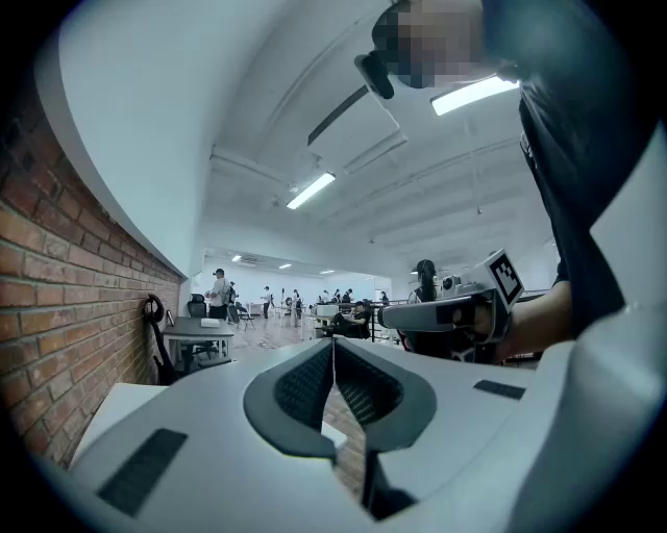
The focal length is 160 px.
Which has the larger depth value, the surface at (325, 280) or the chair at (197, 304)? The surface at (325, 280)
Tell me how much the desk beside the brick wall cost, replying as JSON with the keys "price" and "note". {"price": null, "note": "The photo can't show what the desk cost."}
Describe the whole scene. A wide-angle view looks past a pair of dark gripper jaws into a large white room with long ceiling lights and a brick wall on the left. Someone in dark clothing with a blurred face leans in close on the right, near a hand-held device. Farther back there are desks, chairs and several other people.
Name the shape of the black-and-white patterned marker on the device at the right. Roughly square
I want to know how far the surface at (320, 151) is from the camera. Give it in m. 1.59 metres
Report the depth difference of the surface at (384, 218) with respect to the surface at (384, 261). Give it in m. -1.50 metres
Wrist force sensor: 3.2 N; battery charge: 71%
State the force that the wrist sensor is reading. The wrist sensor is reading 3.2 N.
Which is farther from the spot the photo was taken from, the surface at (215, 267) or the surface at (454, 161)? The surface at (215, 267)
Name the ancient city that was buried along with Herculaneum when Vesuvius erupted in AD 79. Pompeii
